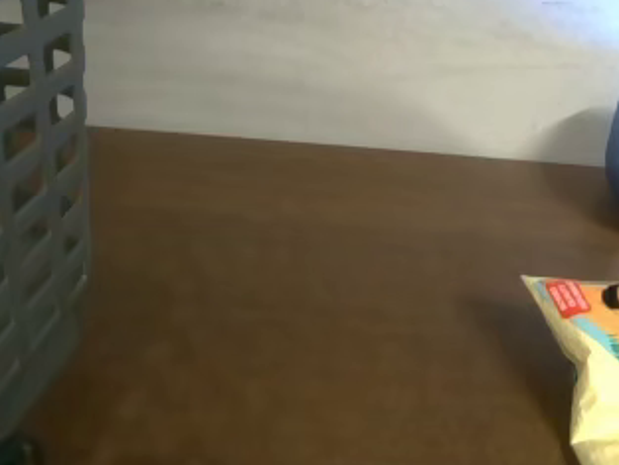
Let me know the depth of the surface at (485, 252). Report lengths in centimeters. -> 47.0
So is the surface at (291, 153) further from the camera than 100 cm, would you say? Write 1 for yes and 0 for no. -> 0
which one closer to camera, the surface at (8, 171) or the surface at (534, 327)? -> surface at (8, 171)
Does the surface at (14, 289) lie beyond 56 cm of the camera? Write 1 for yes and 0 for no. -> 0
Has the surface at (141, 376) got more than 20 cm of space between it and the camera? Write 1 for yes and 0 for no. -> 1
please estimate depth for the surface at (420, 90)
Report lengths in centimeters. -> 60.2
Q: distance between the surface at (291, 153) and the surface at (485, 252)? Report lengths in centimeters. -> 22.5
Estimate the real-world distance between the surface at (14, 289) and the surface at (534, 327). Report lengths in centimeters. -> 29.0
